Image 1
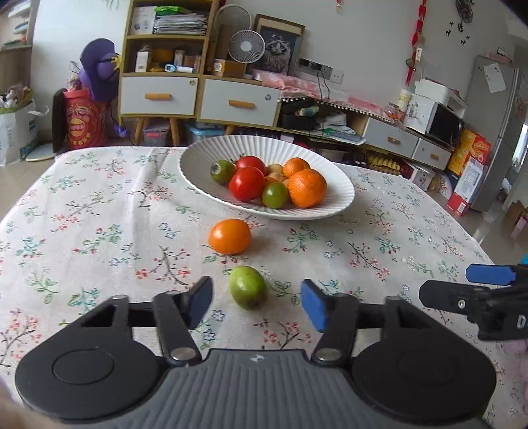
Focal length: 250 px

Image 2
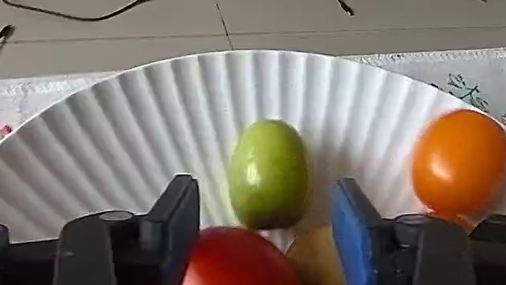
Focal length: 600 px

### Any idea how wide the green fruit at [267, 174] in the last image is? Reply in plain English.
0.026 meters or so.

